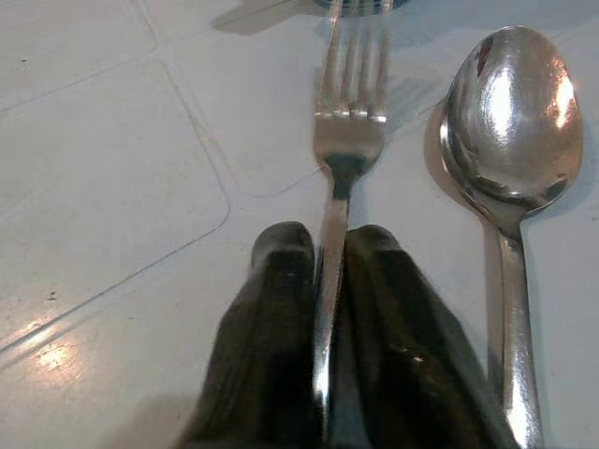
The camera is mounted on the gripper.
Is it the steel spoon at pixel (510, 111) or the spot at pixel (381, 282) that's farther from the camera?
The steel spoon at pixel (510, 111), I'd say.
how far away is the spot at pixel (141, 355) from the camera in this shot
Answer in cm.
About 9.1cm.
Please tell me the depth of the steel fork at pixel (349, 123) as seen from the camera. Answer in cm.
12.8cm from the camera.
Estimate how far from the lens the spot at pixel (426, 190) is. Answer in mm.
115mm from the camera.
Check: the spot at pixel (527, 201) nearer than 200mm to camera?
Yes
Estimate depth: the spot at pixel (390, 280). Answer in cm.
The spot at pixel (390, 280) sits about 7.2cm away.
